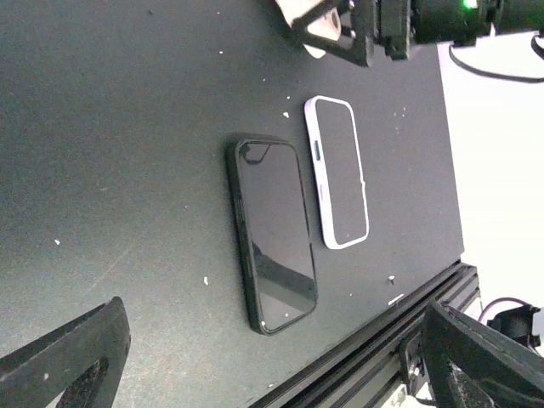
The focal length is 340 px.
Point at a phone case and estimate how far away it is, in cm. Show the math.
Position in the image: (318, 157)
Endpoints: (327, 97), (349, 246)
Apparent size = sqrt((349 - 327)^2 + (246 - 97)^2) = 151 px
Physical size ≈ 15.2 cm
Depth = focal length * physical size / apparent size = 340 * 15.2 / 151 = 34.2 cm
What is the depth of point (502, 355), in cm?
6.3
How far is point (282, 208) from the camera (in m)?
0.285
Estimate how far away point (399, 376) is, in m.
0.420
